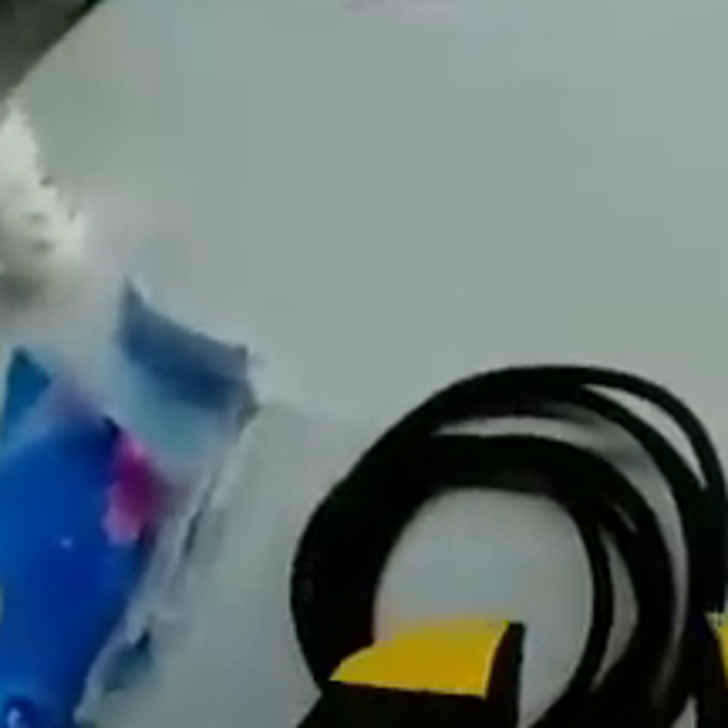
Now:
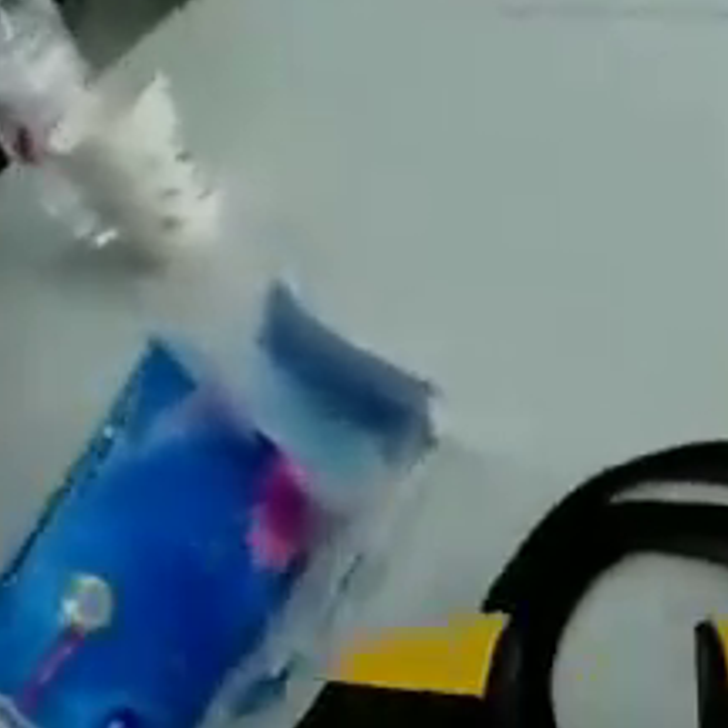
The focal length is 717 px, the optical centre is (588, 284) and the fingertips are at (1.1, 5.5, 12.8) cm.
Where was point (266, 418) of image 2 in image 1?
[118, 408]
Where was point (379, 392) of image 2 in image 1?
[209, 369]
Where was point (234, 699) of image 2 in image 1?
[103, 674]
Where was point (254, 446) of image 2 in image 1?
[105, 433]
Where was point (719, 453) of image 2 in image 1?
[523, 382]
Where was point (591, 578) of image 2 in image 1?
[410, 514]
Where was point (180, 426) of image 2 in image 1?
[44, 425]
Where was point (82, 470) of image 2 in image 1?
out of view
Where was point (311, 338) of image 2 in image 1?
[160, 333]
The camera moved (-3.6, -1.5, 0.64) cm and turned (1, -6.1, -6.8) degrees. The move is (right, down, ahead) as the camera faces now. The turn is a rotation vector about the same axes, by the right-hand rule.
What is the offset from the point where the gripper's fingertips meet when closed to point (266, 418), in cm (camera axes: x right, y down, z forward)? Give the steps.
Match in image 1: (118, 408)
Lens distortion: too large to triangulate
Estimated depth ≈ 21.6 cm
Right of the camera ≈ -10.6 cm
Down from the camera ≈ 4.4 cm
From the fingertips = (right, down, depth) − fingertips = (-10.6, 4.4, 21.6) − (1.1, 5.5, 12.8) = (-11.7, -1.1, 8.8) cm
Between the fingers? no
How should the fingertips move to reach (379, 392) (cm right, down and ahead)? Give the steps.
Match in image 1: (209, 369)
Lens distortion: too large to triangulate
Estimated depth ≈ 19.6 cm
Right of the camera ≈ -6.0 cm
Down from the camera ≈ 3.1 cm
From the fingertips = (right, down, depth) − fingertips = (-6.0, 3.1, 19.6) − (1.1, 5.5, 12.8) = (-7.1, -2.4, 6.8) cm
Between the fingers? no
